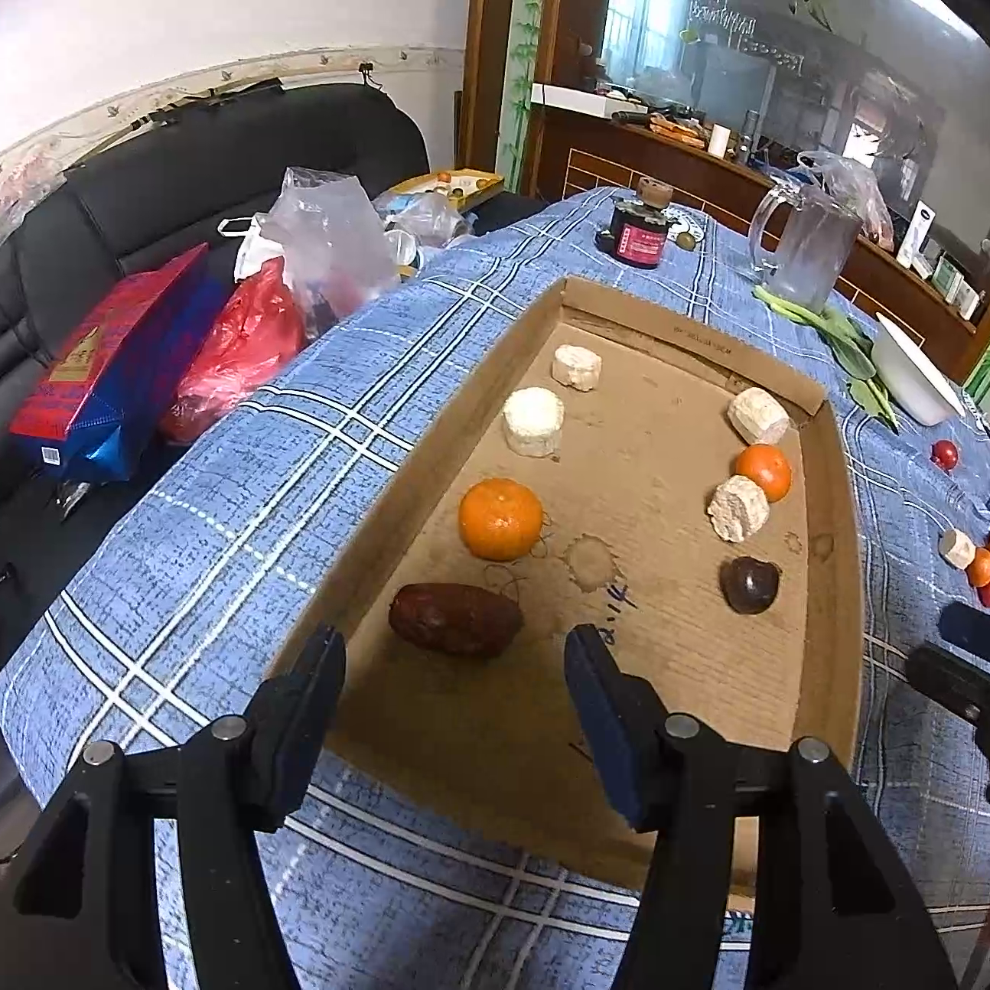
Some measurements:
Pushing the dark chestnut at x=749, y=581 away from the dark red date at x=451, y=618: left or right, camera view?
Right
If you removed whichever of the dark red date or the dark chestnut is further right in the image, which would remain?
The dark red date
